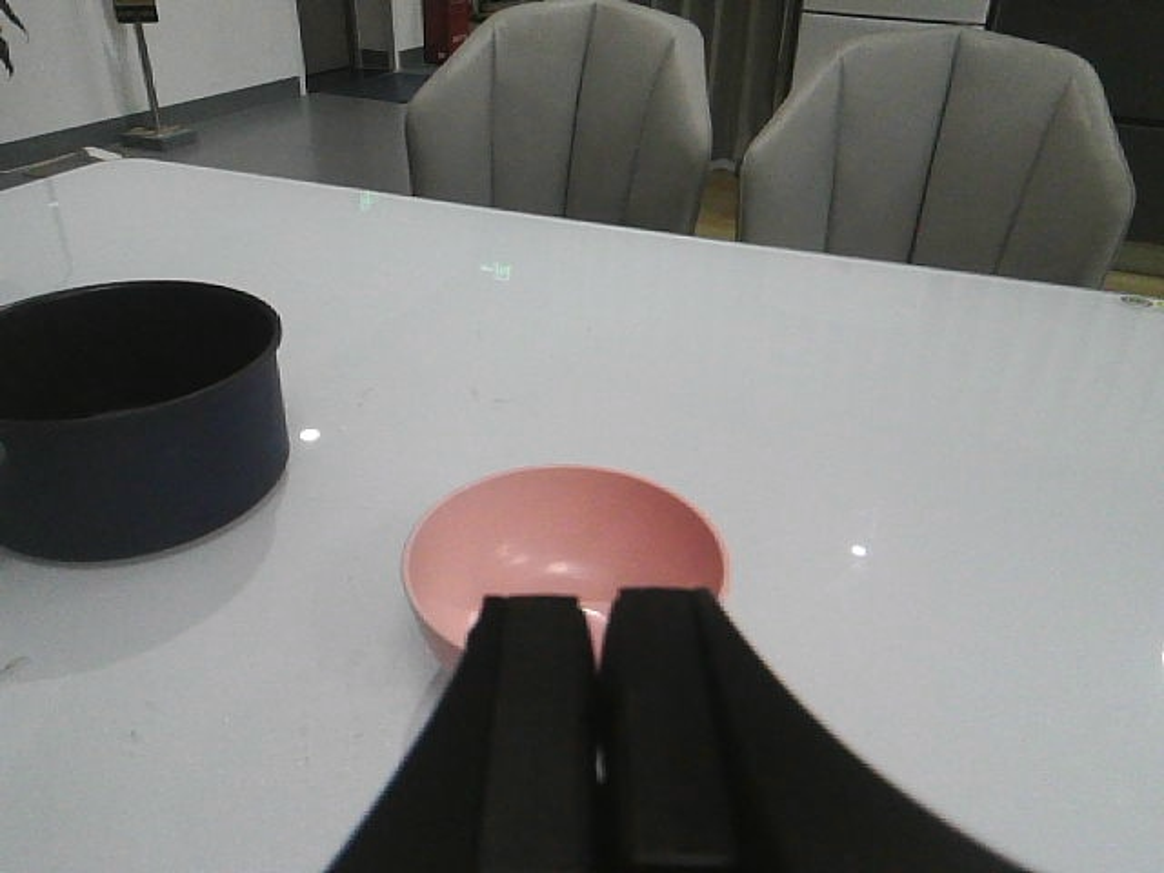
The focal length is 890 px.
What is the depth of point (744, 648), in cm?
9.8
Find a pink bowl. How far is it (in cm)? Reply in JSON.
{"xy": [566, 555], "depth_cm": 42.2}
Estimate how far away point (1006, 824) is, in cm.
33.1
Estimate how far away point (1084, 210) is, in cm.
107.7
